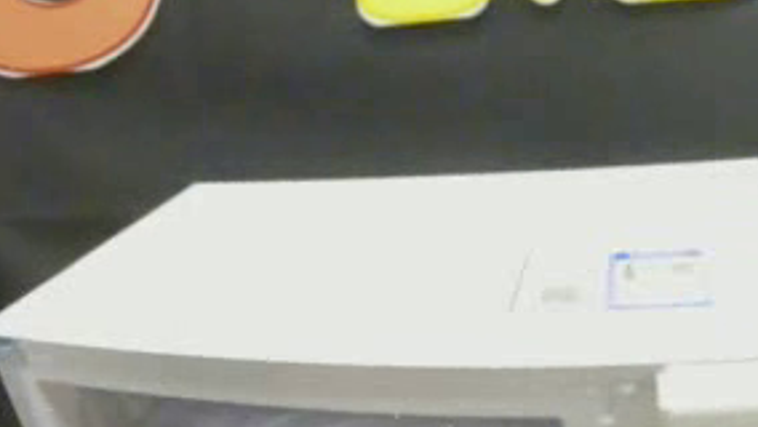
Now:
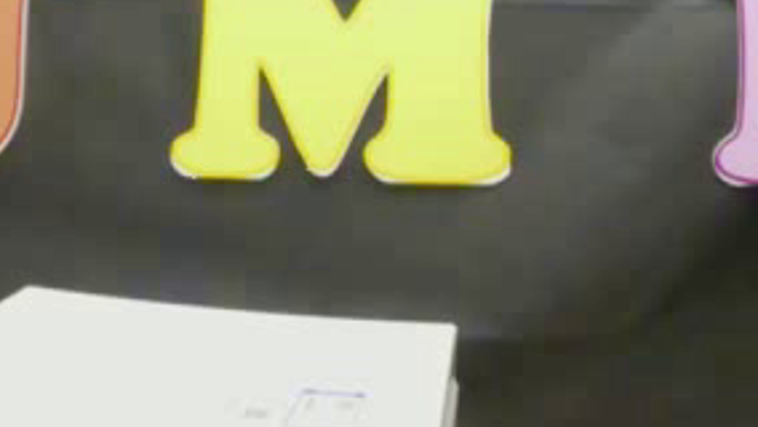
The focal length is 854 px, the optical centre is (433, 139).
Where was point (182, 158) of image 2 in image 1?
[371, 4]
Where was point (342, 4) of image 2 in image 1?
out of view
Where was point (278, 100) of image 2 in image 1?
out of view
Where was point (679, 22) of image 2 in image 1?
out of view
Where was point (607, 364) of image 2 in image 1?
out of view
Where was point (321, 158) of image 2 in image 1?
out of view
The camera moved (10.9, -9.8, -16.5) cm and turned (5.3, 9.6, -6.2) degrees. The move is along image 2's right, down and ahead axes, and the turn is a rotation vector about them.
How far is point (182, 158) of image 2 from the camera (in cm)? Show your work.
Same point in image 1: (371, 4)
Lens distortion: too large to triangulate
Estimated depth ≈ 90.2 cm
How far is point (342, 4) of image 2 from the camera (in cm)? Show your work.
Same point in image 1: out of view, so can't triangulate
Estimated depth ≈ 88.7 cm
